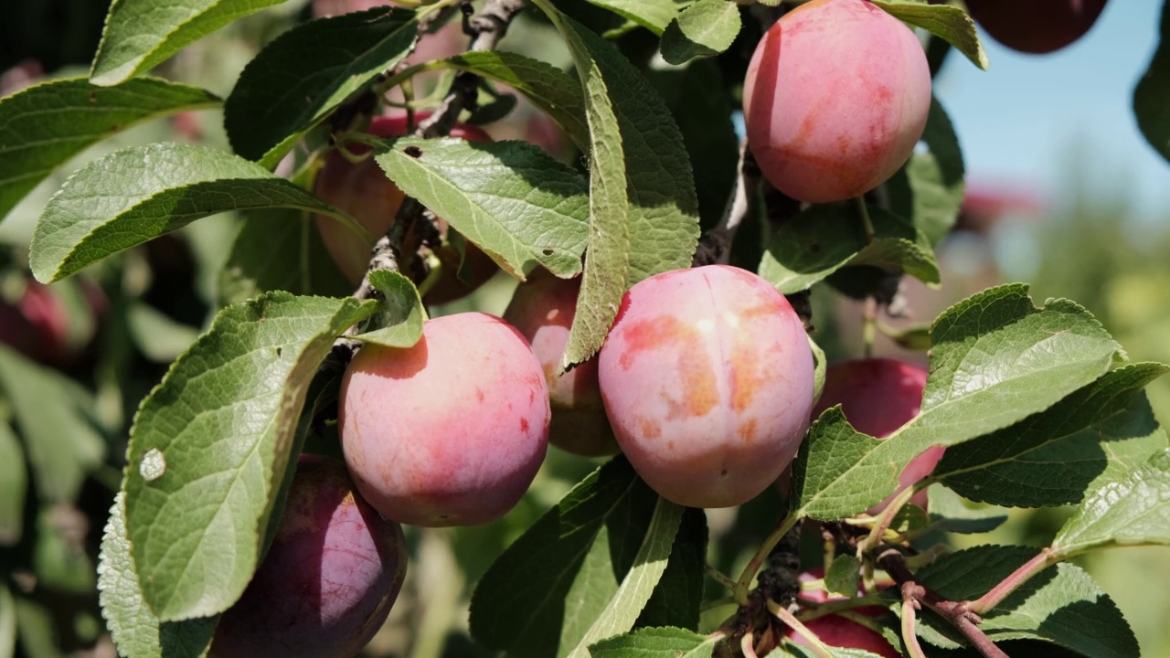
Query: Quick check: how far is the green leaf at (958, 394) from the dark plum in shade at (881, 408) in millimeters? Just the number.
Result: 49
Query: What's the camera depth reading for the green leaf at (958, 394) in millimeters? Just the number.
Result: 303
Query: need width of the dark plum in shade at (881, 408)
In millimeters, please. Just the number.
Result: 37
